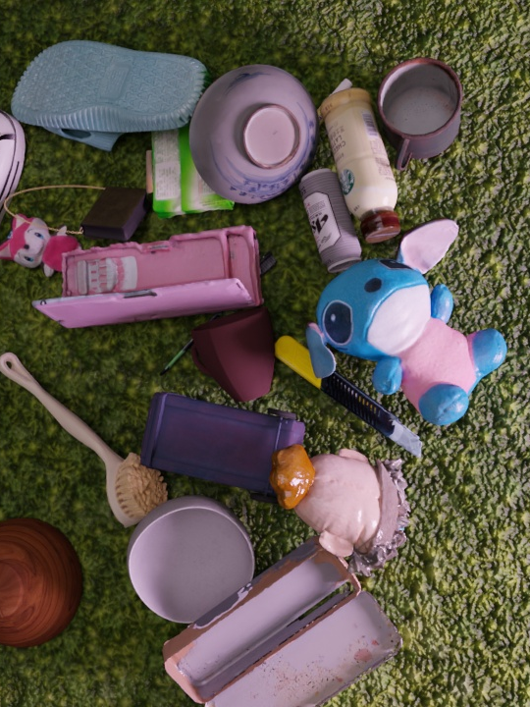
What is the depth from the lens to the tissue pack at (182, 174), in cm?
102.8
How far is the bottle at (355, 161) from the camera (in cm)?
96.3
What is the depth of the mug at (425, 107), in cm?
94.6
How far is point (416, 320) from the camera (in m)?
0.88
